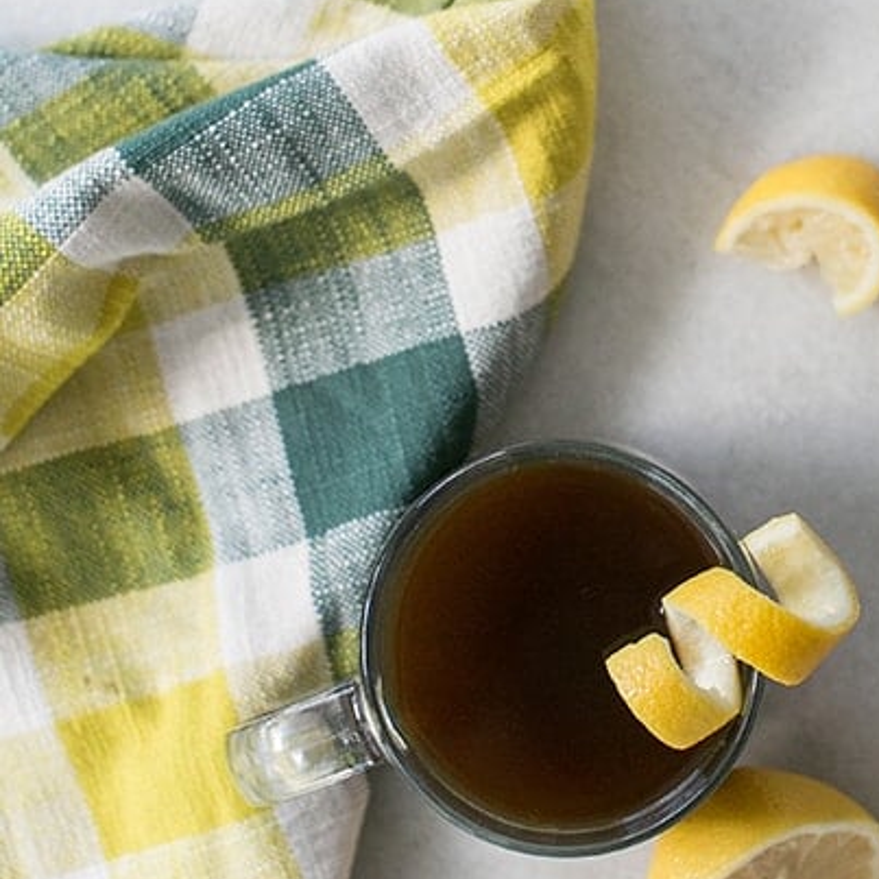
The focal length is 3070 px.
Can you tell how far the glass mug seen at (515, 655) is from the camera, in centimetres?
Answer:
67.4 centimeters
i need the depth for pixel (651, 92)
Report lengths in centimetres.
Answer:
72.6 centimeters
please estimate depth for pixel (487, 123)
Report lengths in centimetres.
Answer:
69.8 centimeters
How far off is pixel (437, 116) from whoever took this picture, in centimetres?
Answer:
69.6 centimeters
